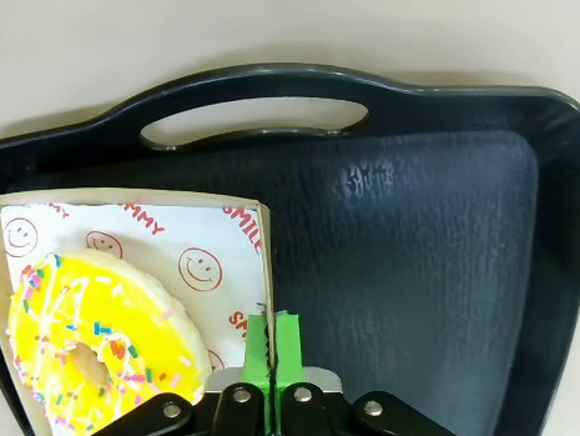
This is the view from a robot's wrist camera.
### Is point (x=166, y=272) out past 70 millimeters from the camera?
Yes.

### I need to know which of point (x=162, y=355) and point (x=339, y=239) is farther from the camera. Reply in plain English.
For point (x=162, y=355) versus point (x=339, y=239), the deeper object is point (x=339, y=239).

### Compute the depth of point (x=518, y=374) in camera coordinates. In millimeters, please. Reply in plain English.
The camera sees point (x=518, y=374) at a depth of 219 millimeters.

### How far from the camera would you say point (x=558, y=55) is in millimeters? Reply in plain English.
Looking through the camera, point (x=558, y=55) is about 171 millimeters away.

### From where this photo was taken, how far away is point (x=92, y=237) in millimeters? Reply in plain English.
The estimated depth of point (x=92, y=237) from the camera is 162 millimeters.

